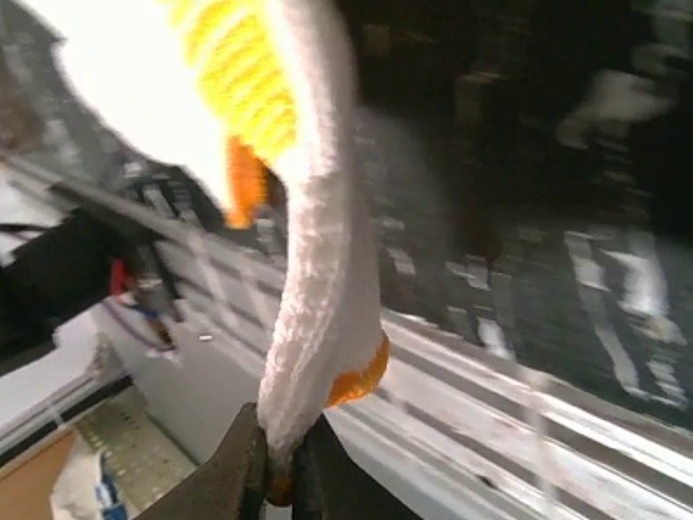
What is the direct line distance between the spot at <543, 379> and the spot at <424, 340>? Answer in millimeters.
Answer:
Roughly 48mm.
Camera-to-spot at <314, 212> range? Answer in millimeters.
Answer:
Roughly 111mm.
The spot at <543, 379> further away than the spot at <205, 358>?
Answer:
No.
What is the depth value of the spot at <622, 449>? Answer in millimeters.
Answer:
Roughly 176mm.
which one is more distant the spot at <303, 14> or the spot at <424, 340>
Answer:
The spot at <424, 340>.
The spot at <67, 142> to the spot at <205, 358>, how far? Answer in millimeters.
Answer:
Roughly 169mm.
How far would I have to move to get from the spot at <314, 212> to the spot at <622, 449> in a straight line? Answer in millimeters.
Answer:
Roughly 115mm.
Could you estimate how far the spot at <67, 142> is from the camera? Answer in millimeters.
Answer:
Roughly 450mm.
